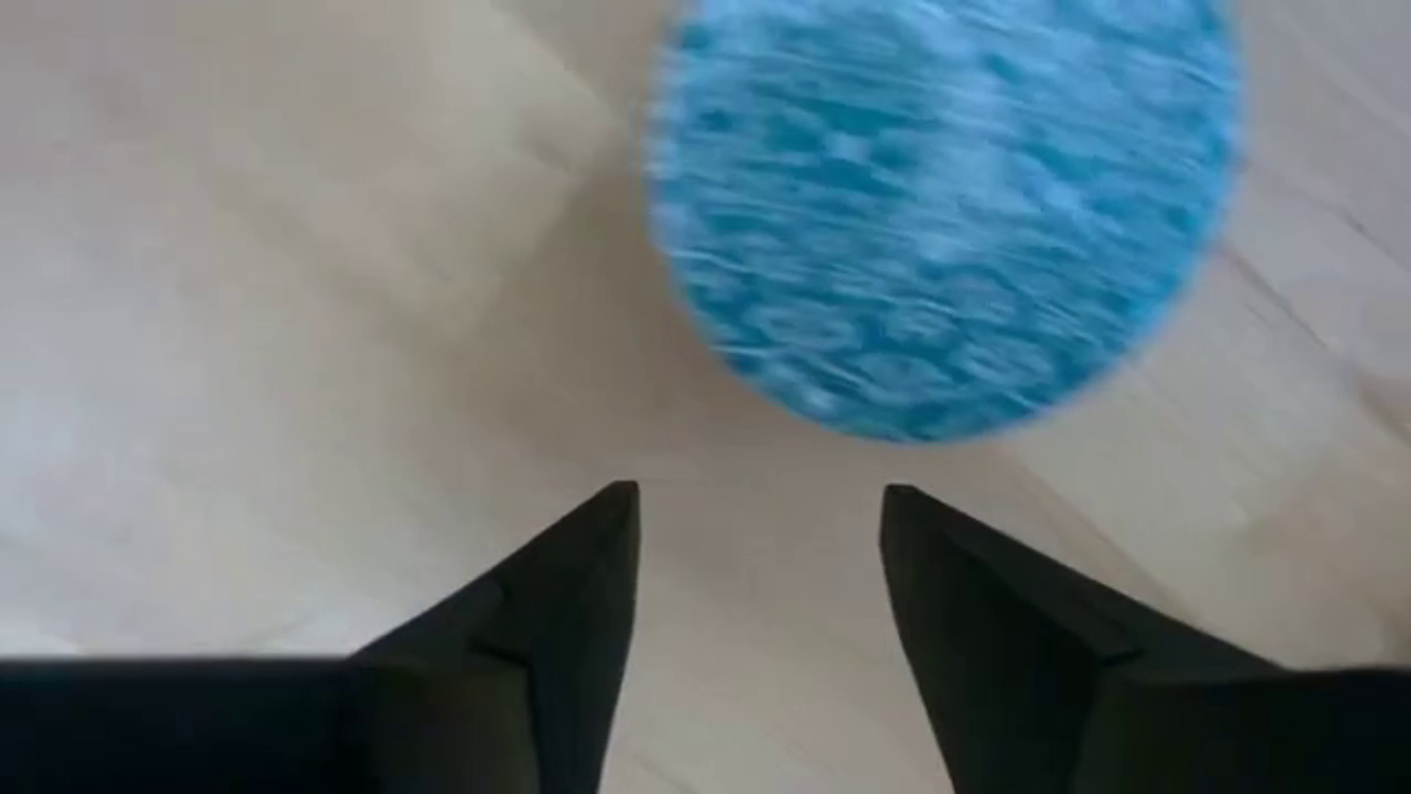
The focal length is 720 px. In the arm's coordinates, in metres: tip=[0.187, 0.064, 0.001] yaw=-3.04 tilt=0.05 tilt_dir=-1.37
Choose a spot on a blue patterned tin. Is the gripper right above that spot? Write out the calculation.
Blue patterned tin: at (946, 204)
Where the gripper would land: (762, 467)
Offset right in the image ≈ 0.016 m
Offset up in the image ≈ 0.047 m
Image right, in the arm's axes = (cos(yaw), sin(yaw)) = (cos(-3.04), sin(-3.04)) = (-0.995, -0.101)
Image up, in the arm's axes = (-sin(yaw), cos(yaw)) = (0.101, -0.995)
Move = offset right × image right + offset up × image up = 0.016 × (-0.995, -0.101) + 0.047 × (0.101, -0.995) = (-0.011, -0.048) m
Target = tip + move = (0.187, 0.064) + (-0.011, -0.048) = (0.176, 0.016) m
Distance to move = √((-0.011)² + (-0.048)²) = 0.049 m
Lined up (within 0.02 m)? 0.049 ≥ 0.02, so no
